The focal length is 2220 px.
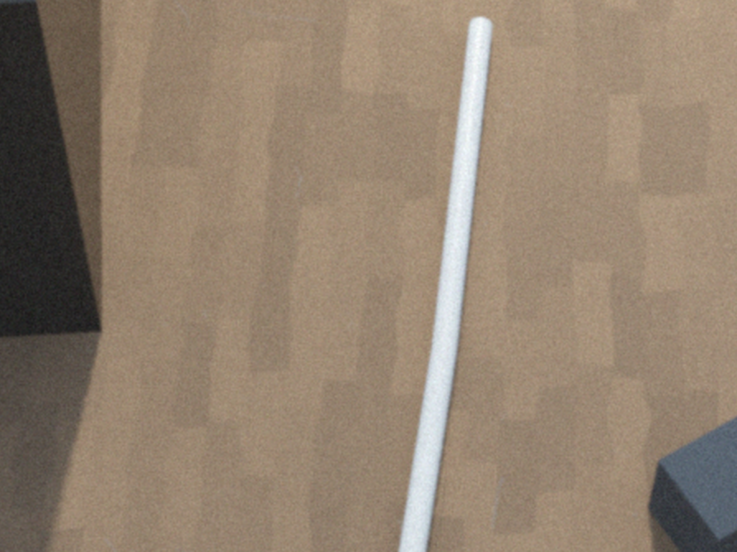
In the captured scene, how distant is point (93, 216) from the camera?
52.8 cm

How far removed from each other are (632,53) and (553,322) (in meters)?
0.087

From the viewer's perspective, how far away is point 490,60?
0.579m

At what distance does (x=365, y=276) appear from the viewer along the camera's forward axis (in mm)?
542

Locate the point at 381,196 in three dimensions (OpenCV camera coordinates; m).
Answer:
(0.003, -0.020, 0.555)

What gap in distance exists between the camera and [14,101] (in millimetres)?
458

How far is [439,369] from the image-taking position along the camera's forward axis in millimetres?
520

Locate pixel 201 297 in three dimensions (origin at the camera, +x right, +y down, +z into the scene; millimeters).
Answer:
(-40, 5, 538)

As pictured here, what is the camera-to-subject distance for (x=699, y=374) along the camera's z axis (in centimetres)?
52.6

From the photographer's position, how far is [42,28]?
44.0 centimetres

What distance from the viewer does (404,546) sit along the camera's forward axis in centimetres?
49.5
